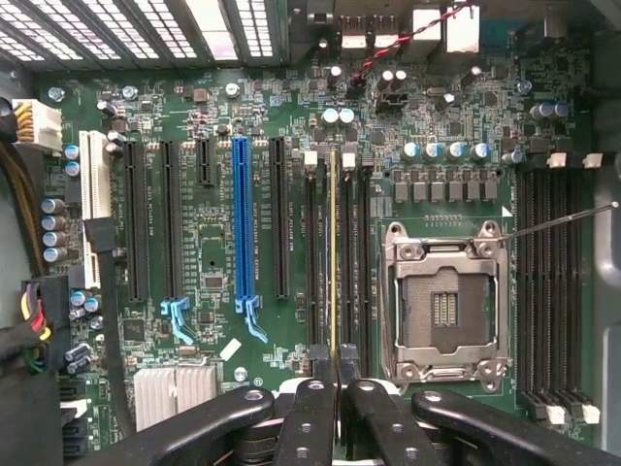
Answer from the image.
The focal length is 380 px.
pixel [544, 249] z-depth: 23 centimeters
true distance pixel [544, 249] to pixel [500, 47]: 12 centimeters
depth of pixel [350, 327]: 23 centimeters
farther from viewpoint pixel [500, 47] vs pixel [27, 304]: pixel [500, 47]
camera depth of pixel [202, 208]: 23 centimeters
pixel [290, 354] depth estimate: 23 centimeters
